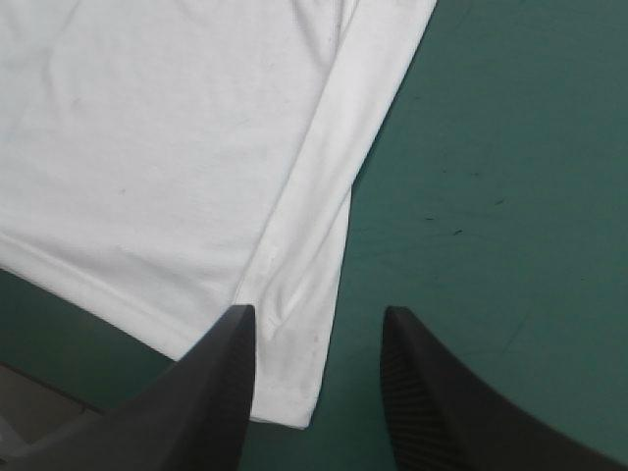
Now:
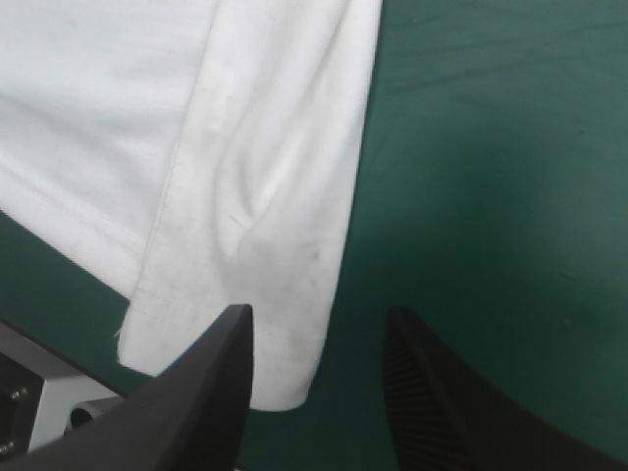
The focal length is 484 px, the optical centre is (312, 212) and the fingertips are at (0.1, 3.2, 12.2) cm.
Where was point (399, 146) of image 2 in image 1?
[357, 283]
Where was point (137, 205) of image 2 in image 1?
[208, 318]
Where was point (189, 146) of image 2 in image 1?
[248, 283]
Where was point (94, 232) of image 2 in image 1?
[178, 335]
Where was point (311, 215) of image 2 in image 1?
[314, 316]
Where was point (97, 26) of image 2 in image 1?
[198, 223]
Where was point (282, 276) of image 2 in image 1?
[297, 350]
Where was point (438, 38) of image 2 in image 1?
[373, 236]
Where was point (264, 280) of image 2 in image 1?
[287, 353]
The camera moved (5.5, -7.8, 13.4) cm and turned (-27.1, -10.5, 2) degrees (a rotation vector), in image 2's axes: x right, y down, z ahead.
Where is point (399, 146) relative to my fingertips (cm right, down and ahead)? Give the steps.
Same point in image 1: (357, 283)
Lens distortion: small
Without the rotation = (357, 283) rotated by (27.1, 10.5, -2) degrees = (454, 42)
Parallax in y = 42 - 146 = -104 px
Pixels from centre = 42 - 212 = -170 px
Depth = (focal length * move down - pixels from centre * move ahead) / parallax = (484 * (-7.8) - (-170) * 13.4) / (-104) = (-3775.2 - (-2278)) / (-104) = -1497.2 / (-104) = 14.4 cm
Right of the camera = (x - centre x) * depth / focal length = (399 - 312) * 14.4 / 484 = 2.6 cm
Down from the camera = (y - centre y) * depth / focal length = (146 - 212) * 14.4 / 484 = -2.0 cm
From the fingertips = (right, down, depth) - fingertips = (2.6, -2.0, 14.4) - (0.1, 3.2, 12.2) = (2.5, -5.2, 2.2) cm
Between the fingers? no
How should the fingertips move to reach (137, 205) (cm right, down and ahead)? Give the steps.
Same point in image 1: (208, 318)
Lens distortion: small
Without the rotation = (208, 318) rotated by (27.1, 10.5, -2) degrees = (299, 86)
Parallax in x = 299 - 137 = 162 px
Pixels from centre = 299 - 312 = -13 px
Depth = (focal length * move right - pixels from centre * move ahead) / parallax = (484 * 5.5 - (-13) * 13.4) / 162 = (2662 - (-174.2)) / 162 = 2836.2 / 162 = 17.5 cm
Right of the camera = (x - centre x) * depth / focal length = (137 - 312) * 17.5 / 484 = -6.3 cm
Down from the camera = (y - centre y) * depth / focal length = (205 - 212) * 17.5 / 484 = -0.3 cm
From the fingertips = (right, down, depth) - fingertips = (-6.3, -0.3, 17.5) - (0.1, 3.2, 12.2) = (-6.4, -3.5, 5.3) cm
Between the fingers? no
